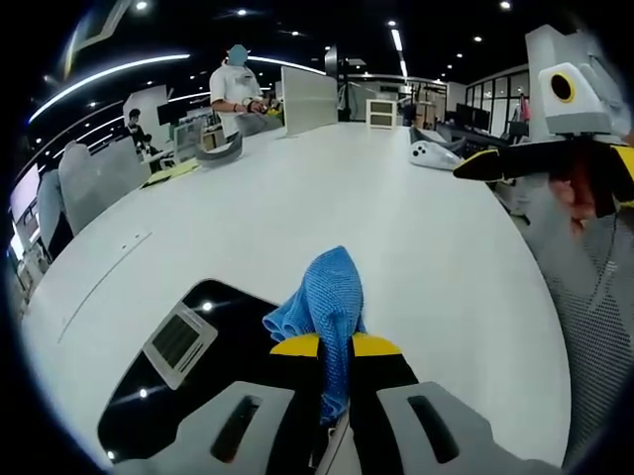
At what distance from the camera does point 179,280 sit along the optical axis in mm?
179

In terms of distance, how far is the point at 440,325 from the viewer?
13.4 cm

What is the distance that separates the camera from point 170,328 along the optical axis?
0.128 m

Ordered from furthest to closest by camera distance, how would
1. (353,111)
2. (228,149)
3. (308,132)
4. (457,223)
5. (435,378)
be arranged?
(353,111) > (308,132) > (228,149) > (457,223) > (435,378)

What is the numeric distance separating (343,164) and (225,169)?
1.072ft

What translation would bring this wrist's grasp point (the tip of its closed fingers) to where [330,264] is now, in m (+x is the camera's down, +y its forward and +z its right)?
(-0.035, 0.015, 0.003)

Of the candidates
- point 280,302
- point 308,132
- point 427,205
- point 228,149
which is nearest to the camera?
point 280,302

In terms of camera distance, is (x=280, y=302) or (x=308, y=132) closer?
(x=280, y=302)

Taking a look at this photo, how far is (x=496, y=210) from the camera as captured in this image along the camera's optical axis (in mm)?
276

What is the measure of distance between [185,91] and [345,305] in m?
6.432

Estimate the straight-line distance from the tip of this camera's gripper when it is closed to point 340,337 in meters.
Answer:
0.028

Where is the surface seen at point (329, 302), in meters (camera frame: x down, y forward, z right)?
(0.033, 0.111, 0.000)

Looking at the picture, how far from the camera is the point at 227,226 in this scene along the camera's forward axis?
0.260 metres

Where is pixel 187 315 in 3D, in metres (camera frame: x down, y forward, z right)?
(0.062, 0.140, -0.121)

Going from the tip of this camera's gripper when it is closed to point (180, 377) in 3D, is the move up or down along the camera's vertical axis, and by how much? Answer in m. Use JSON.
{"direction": "down", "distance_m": 0.045}

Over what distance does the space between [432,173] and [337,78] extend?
5.193 ft

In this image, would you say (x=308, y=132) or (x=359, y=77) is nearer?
(x=308, y=132)

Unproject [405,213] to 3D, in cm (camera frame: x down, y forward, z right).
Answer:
(-3.9, 26.7, 10.3)

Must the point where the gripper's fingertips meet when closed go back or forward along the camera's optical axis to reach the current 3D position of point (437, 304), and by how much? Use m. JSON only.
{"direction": "forward", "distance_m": 0.026}

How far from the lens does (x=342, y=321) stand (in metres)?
0.104

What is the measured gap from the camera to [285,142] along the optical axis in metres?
0.767

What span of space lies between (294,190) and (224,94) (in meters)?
1.347

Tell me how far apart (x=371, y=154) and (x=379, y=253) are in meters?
0.418

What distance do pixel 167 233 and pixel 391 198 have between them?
1.171 ft

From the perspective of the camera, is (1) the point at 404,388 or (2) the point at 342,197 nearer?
(1) the point at 404,388

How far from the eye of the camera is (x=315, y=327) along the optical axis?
106 millimetres

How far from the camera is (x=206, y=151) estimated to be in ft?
1.738
